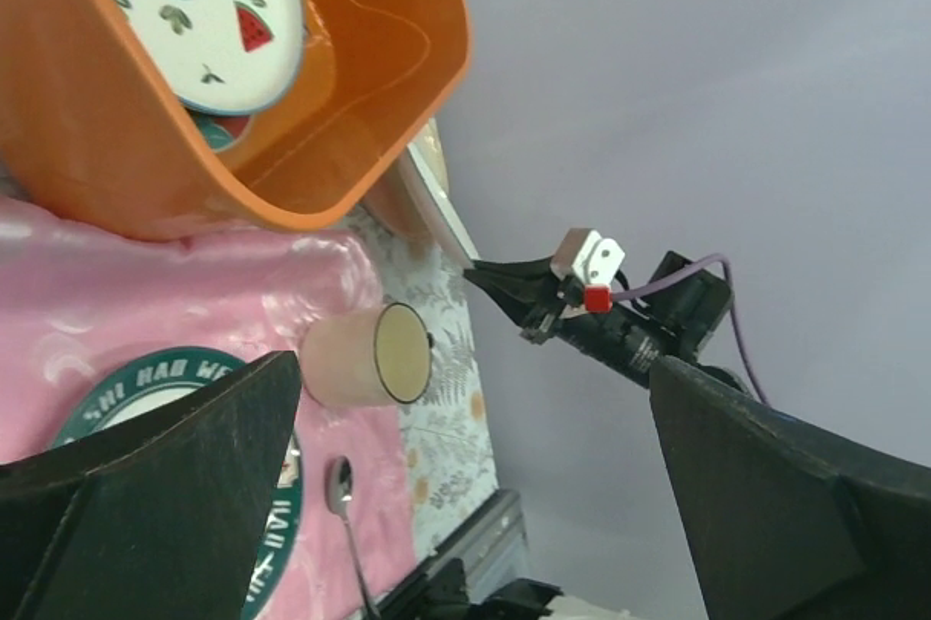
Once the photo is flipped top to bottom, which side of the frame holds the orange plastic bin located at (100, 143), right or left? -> left
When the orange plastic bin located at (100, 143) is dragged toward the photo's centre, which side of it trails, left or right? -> left
